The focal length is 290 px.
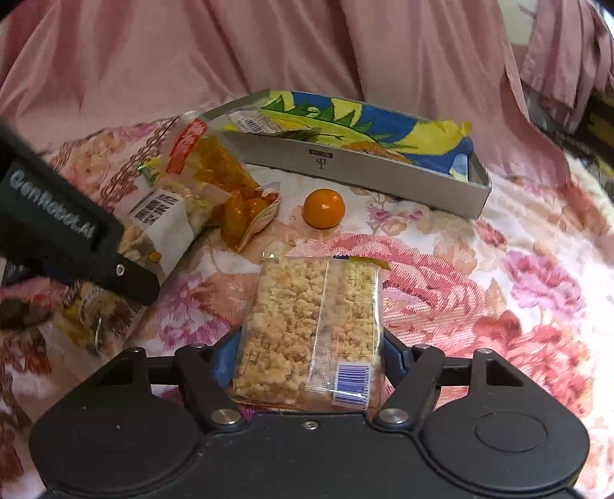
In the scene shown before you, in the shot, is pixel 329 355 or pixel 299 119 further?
pixel 299 119

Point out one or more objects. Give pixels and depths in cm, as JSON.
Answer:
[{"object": "puffed-rice cracker packet", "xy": [311, 330], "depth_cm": 12.1}, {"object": "small orange", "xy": [323, 207], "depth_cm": 22.2}]

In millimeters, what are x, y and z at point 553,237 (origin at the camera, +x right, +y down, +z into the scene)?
(304, -35, 259)

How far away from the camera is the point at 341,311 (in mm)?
127

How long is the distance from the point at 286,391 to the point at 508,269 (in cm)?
22.7

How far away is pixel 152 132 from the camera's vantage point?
347 millimetres

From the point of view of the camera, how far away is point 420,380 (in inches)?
2.82

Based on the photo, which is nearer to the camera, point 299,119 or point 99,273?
point 99,273

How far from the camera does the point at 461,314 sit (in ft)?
0.583

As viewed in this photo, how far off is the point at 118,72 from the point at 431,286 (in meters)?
0.653

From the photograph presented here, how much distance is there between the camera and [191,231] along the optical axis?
174 millimetres

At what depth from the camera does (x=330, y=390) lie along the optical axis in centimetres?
10.2

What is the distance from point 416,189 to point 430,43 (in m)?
0.375

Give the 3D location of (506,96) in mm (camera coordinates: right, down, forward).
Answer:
(380, -324, 383)

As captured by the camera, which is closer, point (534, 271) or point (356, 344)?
point (356, 344)

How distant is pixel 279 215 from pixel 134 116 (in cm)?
39.8

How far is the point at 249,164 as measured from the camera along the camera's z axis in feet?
0.965

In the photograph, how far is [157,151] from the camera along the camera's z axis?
315mm
